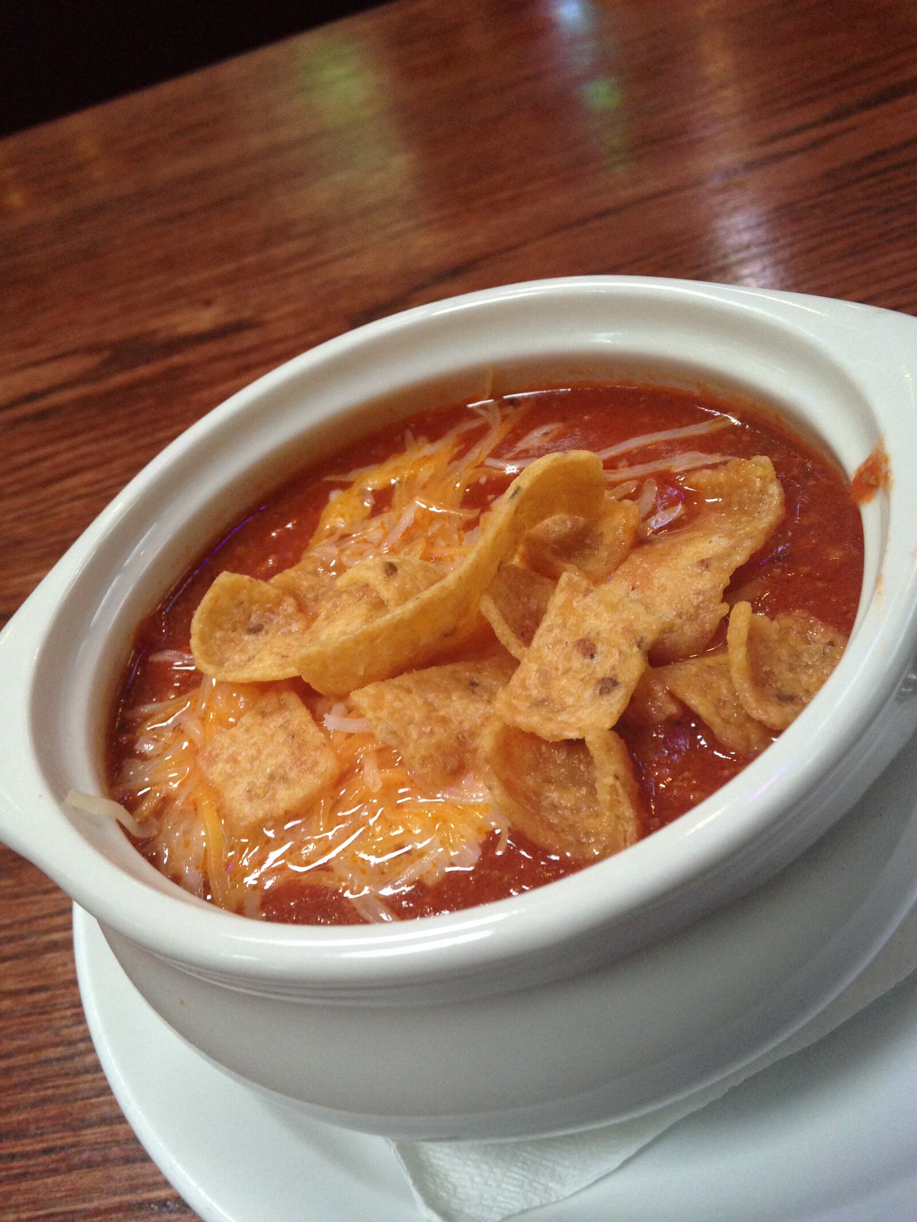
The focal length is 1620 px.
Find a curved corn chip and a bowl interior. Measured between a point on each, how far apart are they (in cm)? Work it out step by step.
Curved corn chip: pixel (419, 611), depth ≈ 17.4 cm
Bowl interior: pixel (396, 391), depth ≈ 22.0 cm
Difference in the image plane ≈ 3.0 cm
Depth difference = 22.0 - 17.4 = 4.6 cm
Distance = √(difference in the image plane² + depth difference²) = √(3.0² + 4.6²) = 5.5 cm
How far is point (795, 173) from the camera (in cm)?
26.4
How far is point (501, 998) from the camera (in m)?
0.152
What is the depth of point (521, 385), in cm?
22.1
